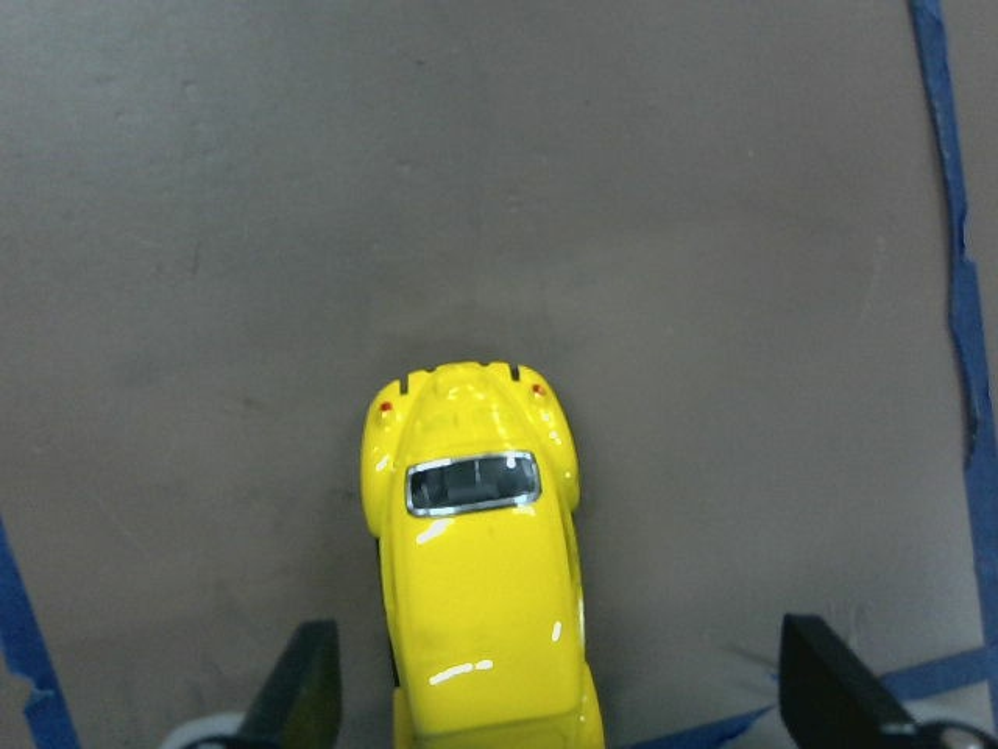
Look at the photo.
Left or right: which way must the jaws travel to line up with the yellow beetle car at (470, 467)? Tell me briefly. Horizontally, the yellow beetle car at (470, 467) is offset from the gripper to the left.
